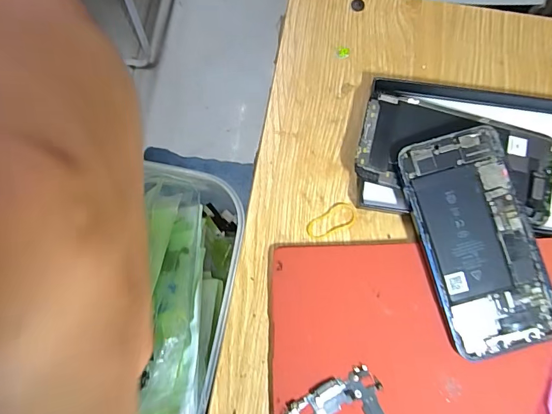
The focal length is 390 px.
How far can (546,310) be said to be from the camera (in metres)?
0.247

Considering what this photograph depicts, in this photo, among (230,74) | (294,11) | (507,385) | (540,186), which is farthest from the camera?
(230,74)

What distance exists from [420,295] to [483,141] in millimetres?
113

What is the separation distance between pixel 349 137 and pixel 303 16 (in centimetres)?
10.6

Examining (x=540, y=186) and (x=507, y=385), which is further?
(x=540, y=186)

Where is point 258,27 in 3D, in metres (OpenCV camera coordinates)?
(-0.050, -0.532, 1.144)

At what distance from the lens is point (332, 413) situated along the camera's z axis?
248 mm

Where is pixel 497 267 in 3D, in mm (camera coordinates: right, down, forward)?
(145, 40, 249)

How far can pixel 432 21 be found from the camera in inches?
11.79

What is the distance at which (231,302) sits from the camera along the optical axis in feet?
0.890

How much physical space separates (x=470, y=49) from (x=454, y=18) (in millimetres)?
28

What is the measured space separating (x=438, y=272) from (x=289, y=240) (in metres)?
0.102

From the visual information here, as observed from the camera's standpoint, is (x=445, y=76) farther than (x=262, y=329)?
Yes

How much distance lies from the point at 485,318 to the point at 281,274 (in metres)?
0.136

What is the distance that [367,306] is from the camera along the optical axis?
260 mm

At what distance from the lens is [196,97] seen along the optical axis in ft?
3.678

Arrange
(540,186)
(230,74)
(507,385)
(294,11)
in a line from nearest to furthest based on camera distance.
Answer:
(507,385), (540,186), (294,11), (230,74)

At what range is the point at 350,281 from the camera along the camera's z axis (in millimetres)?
263

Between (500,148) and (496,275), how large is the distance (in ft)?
0.278

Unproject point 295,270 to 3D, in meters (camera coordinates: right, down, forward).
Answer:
(0.014, 0.044, 0.266)

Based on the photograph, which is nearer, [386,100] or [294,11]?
[386,100]

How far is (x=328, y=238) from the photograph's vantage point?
0.274 meters

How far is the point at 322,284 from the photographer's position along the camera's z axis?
0.866ft
